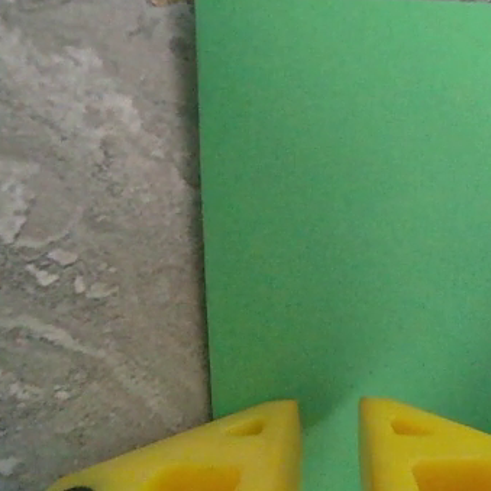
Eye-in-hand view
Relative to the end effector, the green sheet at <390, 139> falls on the right.
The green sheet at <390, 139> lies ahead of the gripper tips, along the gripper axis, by 2.0 cm.
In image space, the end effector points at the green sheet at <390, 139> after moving up.
